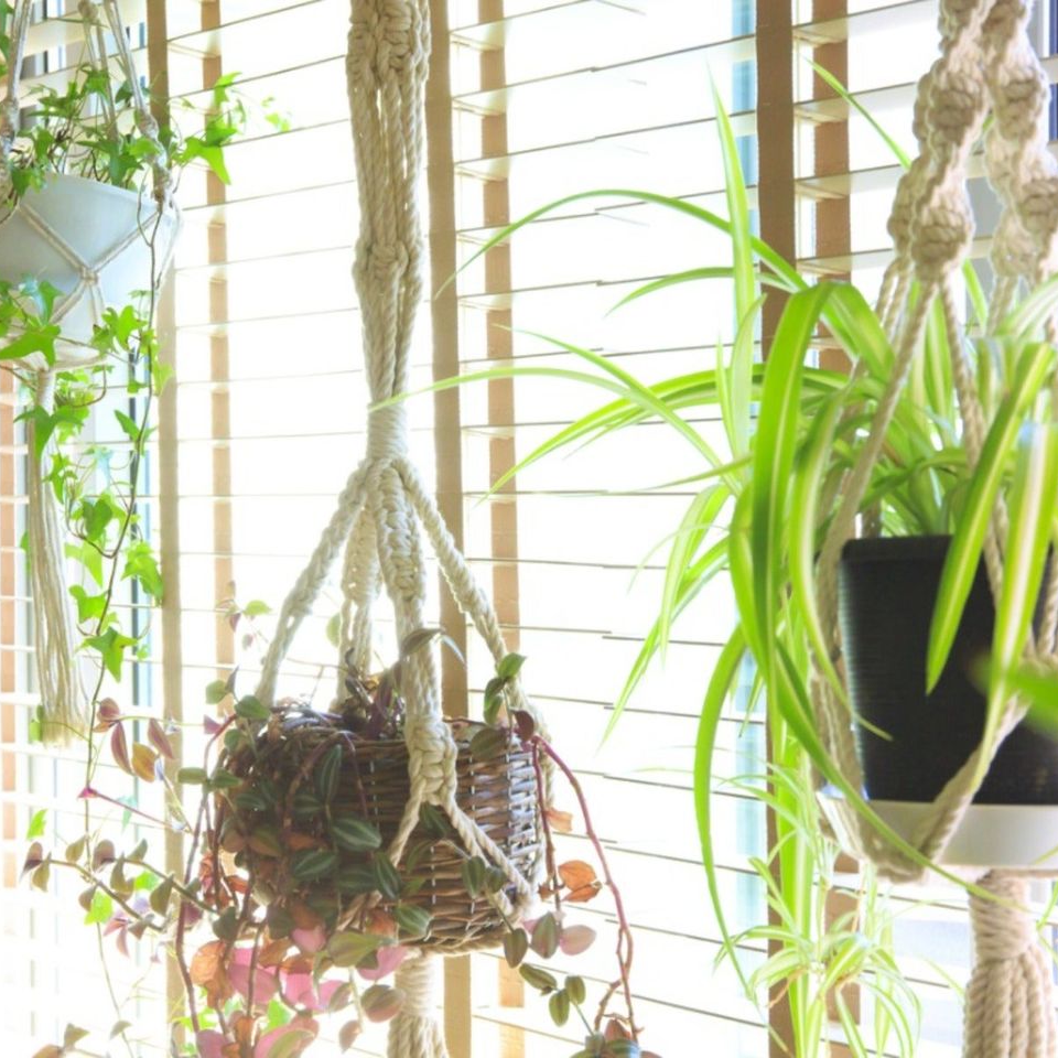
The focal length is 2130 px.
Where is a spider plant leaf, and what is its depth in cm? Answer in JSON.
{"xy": [703, 784], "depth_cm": 108.0}
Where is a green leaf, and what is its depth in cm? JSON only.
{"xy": [779, 449], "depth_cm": 99.1}
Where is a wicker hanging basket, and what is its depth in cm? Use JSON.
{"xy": [380, 807], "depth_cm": 121.9}
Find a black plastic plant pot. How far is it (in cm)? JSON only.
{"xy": [954, 700], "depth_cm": 101.4}
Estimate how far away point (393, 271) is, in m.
1.26
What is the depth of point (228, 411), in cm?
196.5
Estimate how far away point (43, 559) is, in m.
1.73
